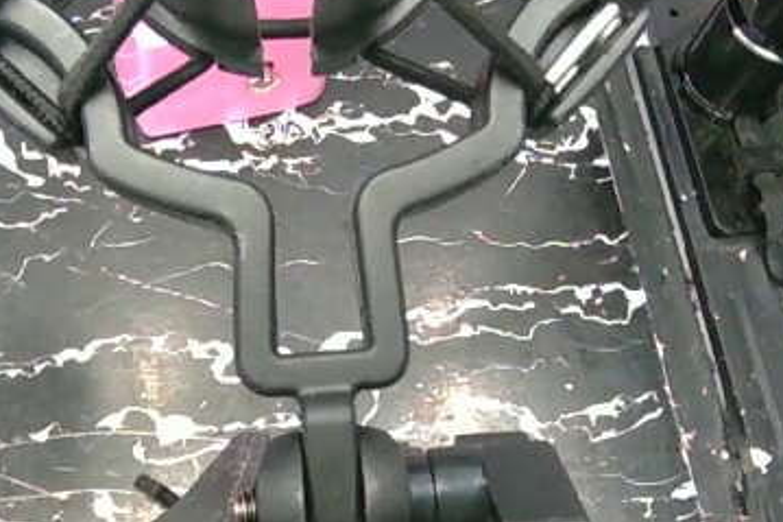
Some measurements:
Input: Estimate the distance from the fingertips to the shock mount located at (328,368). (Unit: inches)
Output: 1.8 inches.
